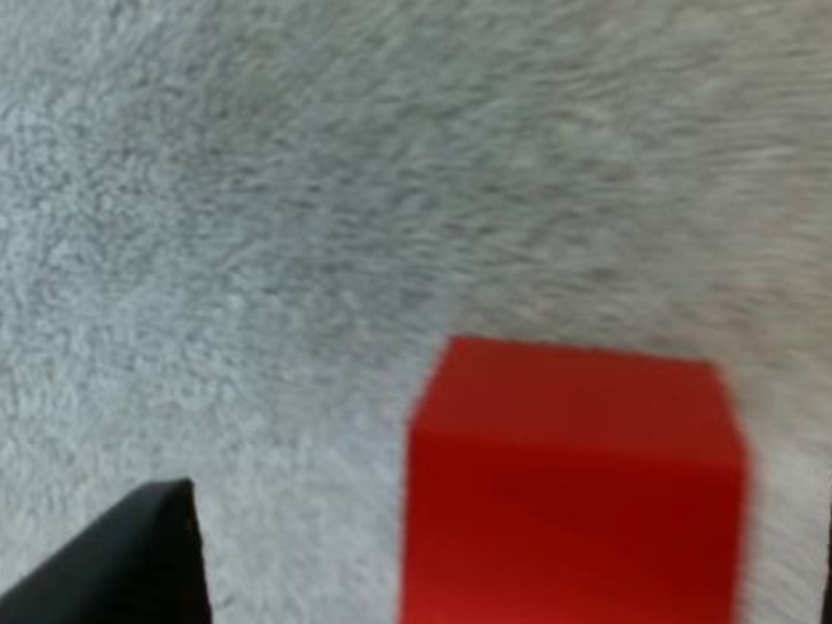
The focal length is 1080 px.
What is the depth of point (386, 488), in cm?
16.7
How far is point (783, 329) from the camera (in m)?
0.16
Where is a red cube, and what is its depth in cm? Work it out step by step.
Location: (566, 525)
Endpoints: (405, 530), (740, 547)
Size in the image = √((740 - 405)² + (547 - 530)²) = 335 px
Actual size ≈ 3.8 cm
Depth = focal length × actual size / size in the image = 1080 × 3.8 / 335 = 12.3 cm
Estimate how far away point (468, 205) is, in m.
0.16
